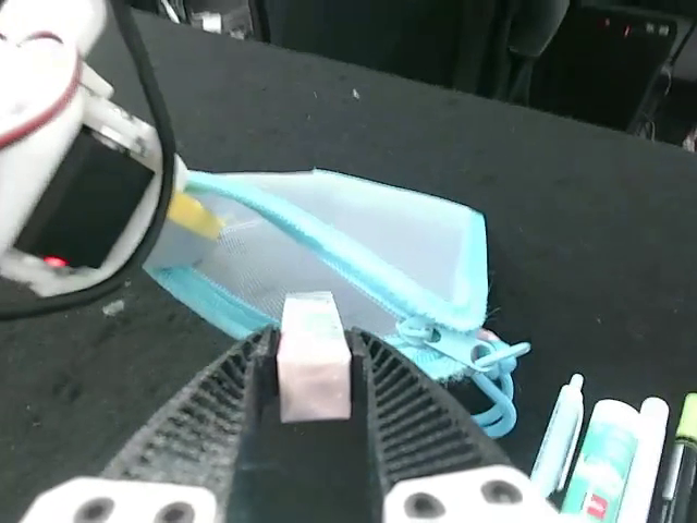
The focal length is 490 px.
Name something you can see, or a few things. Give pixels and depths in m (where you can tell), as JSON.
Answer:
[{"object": "pouch", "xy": [359, 245]}, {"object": "eraser", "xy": [314, 348], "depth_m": 0.123}]

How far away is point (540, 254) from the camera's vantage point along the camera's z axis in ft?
1.044

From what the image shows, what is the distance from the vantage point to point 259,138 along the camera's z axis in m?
0.399

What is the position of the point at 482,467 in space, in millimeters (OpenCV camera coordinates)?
(21, 35, 85)

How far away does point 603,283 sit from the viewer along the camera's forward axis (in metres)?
0.302

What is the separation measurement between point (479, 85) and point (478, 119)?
0.496m

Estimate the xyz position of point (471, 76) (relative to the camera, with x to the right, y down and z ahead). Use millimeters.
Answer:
(174, -291, 773)

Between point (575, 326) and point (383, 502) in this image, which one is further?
point (575, 326)

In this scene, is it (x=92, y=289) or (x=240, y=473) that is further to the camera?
(x=92, y=289)

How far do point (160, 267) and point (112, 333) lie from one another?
0.103m

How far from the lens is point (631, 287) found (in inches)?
11.85

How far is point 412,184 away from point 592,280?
0.139 metres

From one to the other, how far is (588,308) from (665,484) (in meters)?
0.100

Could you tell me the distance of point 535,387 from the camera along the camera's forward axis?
258 millimetres

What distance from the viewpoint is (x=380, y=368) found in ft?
0.380

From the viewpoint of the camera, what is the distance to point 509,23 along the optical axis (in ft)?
2.688

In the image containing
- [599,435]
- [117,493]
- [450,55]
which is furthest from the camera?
[450,55]

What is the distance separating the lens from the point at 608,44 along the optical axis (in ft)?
4.715
